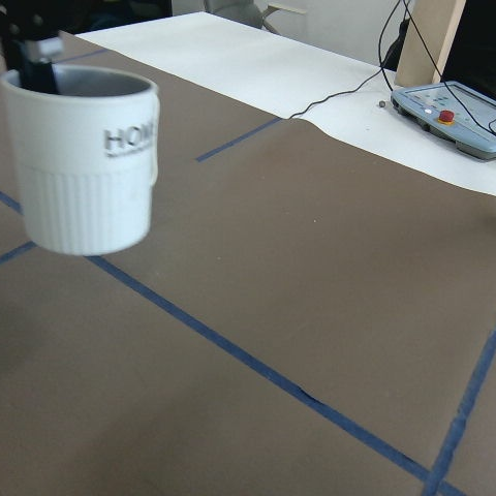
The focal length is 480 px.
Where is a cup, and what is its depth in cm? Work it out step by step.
Position in the image: (85, 140)
Endpoints: (16, 168), (156, 149)
Size in pixels = √((156 − 16)² + (168 − 149)²) = 141 px
Real size ≈ 8.9 cm
Distance = focal length × real size ÷ size in pixels = 480 × 8.9 ÷ 141 = 30.3 cm
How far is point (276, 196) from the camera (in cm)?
56.8
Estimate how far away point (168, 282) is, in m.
0.440
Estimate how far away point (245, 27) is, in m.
1.480
